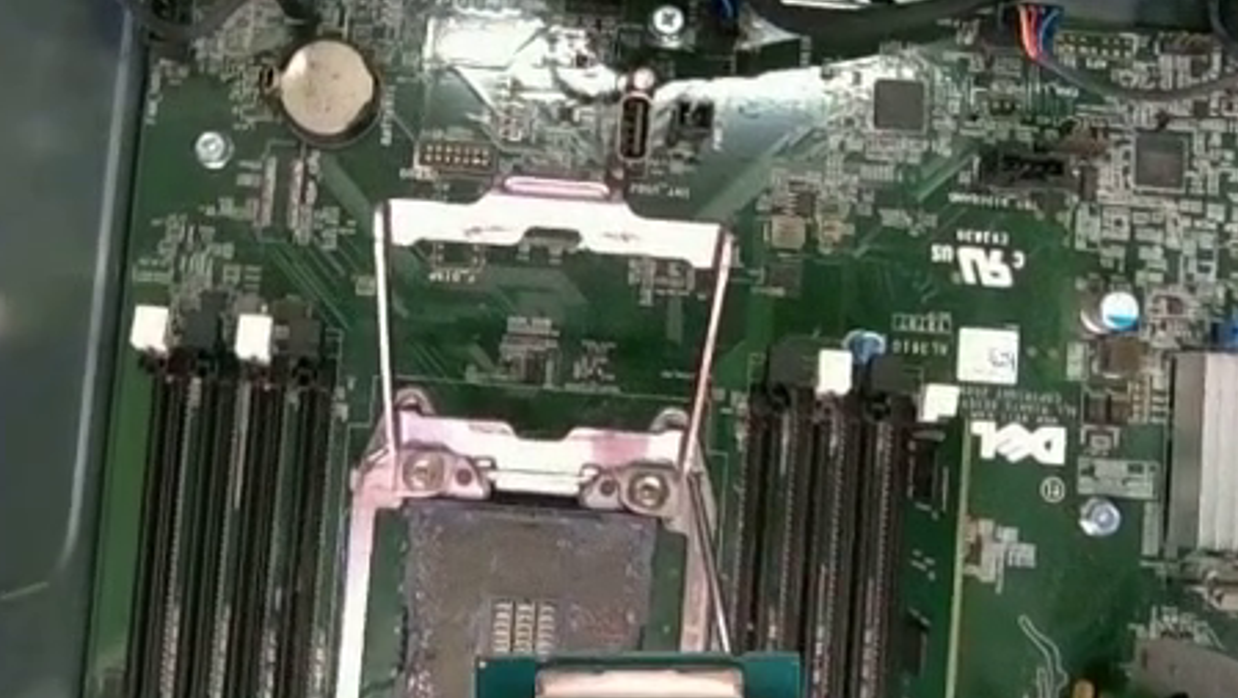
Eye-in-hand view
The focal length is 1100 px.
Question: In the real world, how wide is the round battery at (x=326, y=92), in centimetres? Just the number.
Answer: 2.0

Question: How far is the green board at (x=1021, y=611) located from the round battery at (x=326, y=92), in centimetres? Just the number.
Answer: 18.4

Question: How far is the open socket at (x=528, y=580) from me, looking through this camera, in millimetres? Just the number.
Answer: 228

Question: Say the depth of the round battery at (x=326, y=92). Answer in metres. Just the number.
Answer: 0.230

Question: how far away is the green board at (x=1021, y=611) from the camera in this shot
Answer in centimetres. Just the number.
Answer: 23.3

